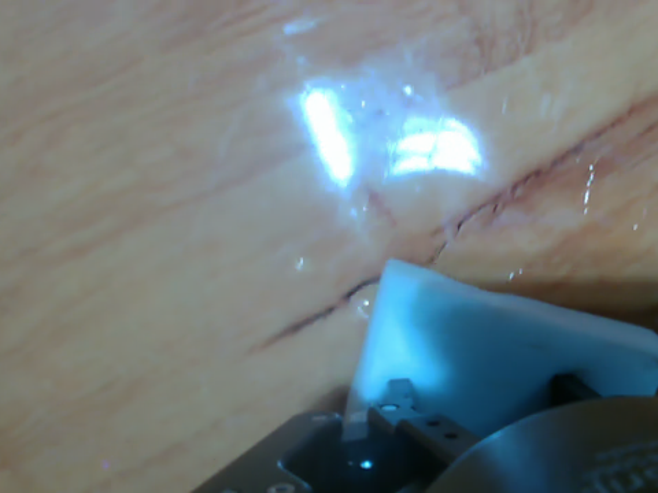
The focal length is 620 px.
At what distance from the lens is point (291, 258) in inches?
9.03

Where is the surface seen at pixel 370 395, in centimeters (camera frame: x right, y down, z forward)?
(1.3, 4.6, 19.0)

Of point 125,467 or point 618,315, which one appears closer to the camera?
point 618,315

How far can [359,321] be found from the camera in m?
0.228

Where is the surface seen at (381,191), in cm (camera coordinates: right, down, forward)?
(1.9, -2.0, 22.4)

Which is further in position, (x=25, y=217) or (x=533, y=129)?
(x=25, y=217)

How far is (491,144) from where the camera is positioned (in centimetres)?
21.9

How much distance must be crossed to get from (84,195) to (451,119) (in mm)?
137

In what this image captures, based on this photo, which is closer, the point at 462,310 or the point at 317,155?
the point at 462,310

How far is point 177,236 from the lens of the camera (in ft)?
0.767

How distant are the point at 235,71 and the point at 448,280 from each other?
0.108m

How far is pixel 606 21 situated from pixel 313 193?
12.0 centimetres

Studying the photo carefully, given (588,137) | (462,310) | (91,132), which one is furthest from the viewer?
(91,132)

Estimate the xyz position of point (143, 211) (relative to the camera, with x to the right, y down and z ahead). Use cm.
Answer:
(-6.8, -1.3, 23.5)

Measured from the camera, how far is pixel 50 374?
0.242 metres

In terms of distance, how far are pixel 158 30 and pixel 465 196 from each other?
12.6 cm

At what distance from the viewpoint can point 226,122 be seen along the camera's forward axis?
22.9cm

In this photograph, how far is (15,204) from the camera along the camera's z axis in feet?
0.786

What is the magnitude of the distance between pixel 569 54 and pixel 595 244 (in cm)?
6.8

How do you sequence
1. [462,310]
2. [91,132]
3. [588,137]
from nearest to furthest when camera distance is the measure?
[462,310]
[588,137]
[91,132]

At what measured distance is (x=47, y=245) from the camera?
0.239m

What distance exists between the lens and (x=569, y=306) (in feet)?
0.718

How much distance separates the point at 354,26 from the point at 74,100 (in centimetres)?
10.5
